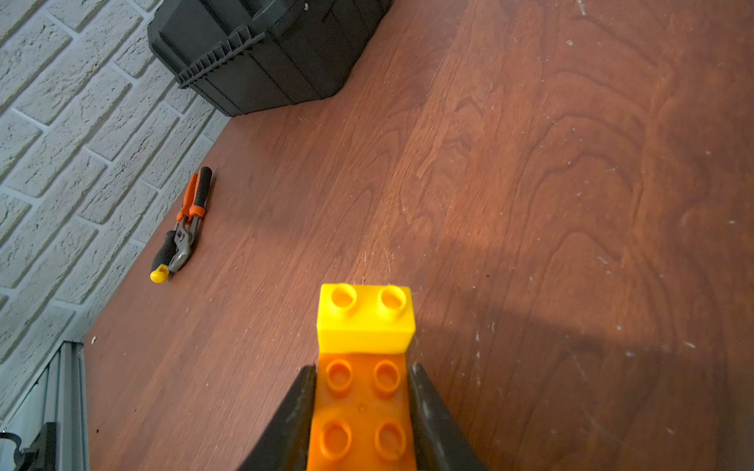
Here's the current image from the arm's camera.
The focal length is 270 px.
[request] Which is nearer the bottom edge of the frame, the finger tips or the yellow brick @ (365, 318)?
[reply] The finger tips.
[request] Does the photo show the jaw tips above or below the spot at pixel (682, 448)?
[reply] Above.
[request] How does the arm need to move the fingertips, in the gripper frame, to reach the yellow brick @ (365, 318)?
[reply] Left by 0.0 in, up by 1.0 in, forward by 0.1 in.
